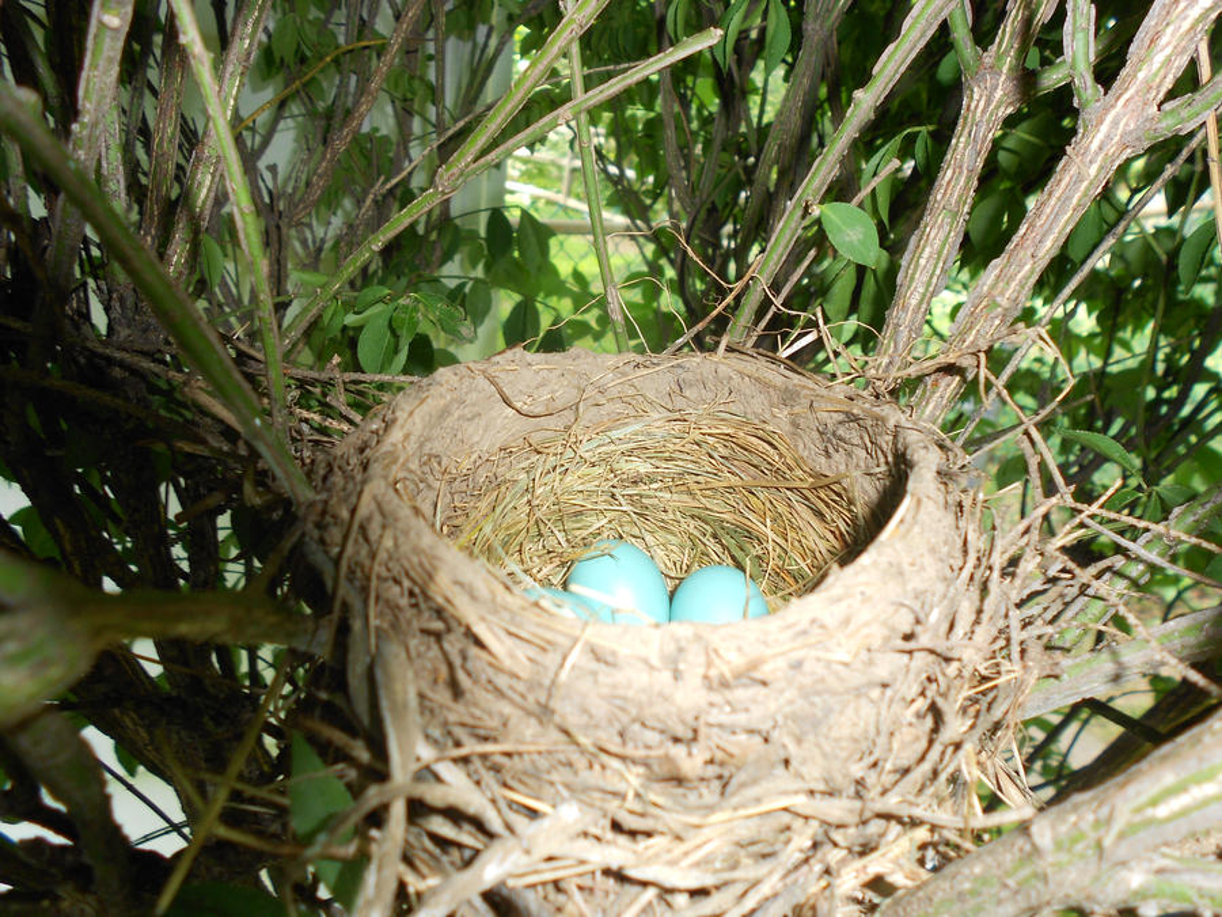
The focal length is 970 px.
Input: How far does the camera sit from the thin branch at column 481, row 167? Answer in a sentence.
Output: The range from the camera to the thin branch at column 481, row 167 is 27.8 cm.
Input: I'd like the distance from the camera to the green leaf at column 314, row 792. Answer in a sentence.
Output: The green leaf at column 314, row 792 sits 20.5 cm from the camera.
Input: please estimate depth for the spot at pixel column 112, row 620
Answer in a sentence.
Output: The spot at pixel column 112, row 620 lies at roughly 17.3 cm from the camera.
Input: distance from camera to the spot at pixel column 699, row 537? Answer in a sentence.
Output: The estimated depth of the spot at pixel column 699, row 537 from the camera is 41.4 cm.
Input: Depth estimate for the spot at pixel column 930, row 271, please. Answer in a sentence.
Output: The photo places the spot at pixel column 930, row 271 at a depth of 30.7 cm.
